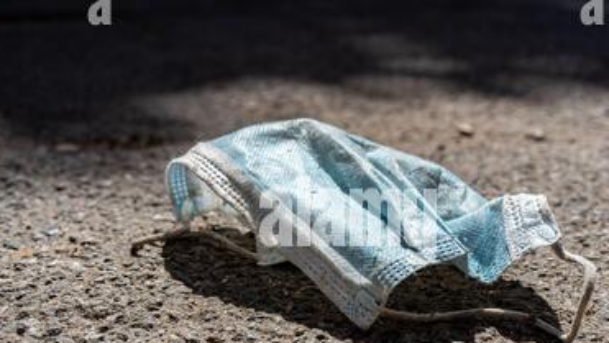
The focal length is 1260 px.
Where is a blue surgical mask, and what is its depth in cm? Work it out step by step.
Location: (361, 215)
Endpoints: (168, 169), (595, 271)
Size in the image = √((595 − 168)² + (271 − 169)²) = 439 px
Real size ≈ 18.0 cm
Distance from the camera = focal length × real size ÷ size in the image = 1260 × 18.0 ÷ 439 = 51.7 cm
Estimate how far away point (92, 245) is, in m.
0.57
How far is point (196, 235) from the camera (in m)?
0.57
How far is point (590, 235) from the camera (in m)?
0.59
